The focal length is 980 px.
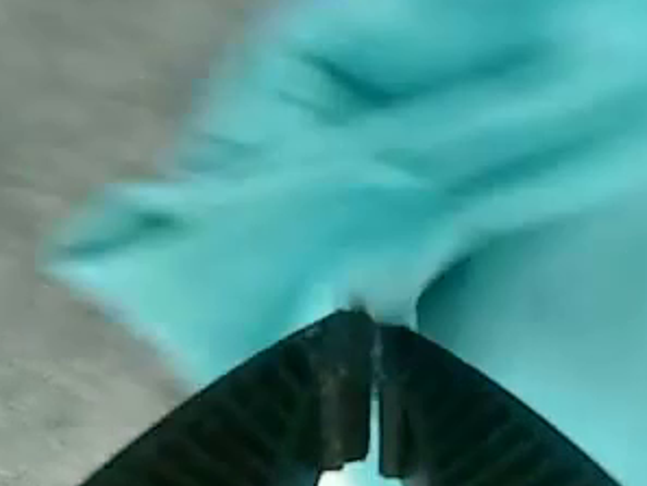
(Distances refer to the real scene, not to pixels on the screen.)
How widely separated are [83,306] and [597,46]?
10.1cm

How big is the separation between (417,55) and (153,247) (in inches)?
2.32

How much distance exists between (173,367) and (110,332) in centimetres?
1.3

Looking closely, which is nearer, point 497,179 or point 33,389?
point 497,179

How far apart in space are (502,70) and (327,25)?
2.5 cm

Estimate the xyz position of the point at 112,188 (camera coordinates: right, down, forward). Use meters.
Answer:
(-0.033, -0.009, 0.160)

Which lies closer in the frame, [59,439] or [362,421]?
[362,421]

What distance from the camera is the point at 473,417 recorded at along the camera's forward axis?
4.44 inches

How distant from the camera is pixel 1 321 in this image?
184mm

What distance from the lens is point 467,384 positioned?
4.67 inches

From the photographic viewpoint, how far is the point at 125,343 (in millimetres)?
182

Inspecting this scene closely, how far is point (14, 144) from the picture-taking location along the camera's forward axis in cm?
15.8

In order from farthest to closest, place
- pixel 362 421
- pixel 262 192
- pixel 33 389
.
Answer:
1. pixel 33 389
2. pixel 262 192
3. pixel 362 421

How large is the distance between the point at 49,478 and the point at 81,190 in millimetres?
77

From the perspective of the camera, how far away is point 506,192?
13.9cm

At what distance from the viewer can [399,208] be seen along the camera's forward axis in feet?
0.473

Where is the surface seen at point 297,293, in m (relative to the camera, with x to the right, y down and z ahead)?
(-0.004, 0.008, 0.158)

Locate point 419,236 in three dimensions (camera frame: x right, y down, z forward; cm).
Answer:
(1.4, -0.1, 14.6)

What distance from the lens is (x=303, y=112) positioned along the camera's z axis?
0.139 m

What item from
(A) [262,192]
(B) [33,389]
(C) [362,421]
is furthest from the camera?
(B) [33,389]

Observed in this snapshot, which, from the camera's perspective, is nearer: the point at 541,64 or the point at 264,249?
the point at 541,64

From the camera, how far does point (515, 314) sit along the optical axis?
0.490 feet

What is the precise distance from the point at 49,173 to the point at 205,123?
0.094 ft
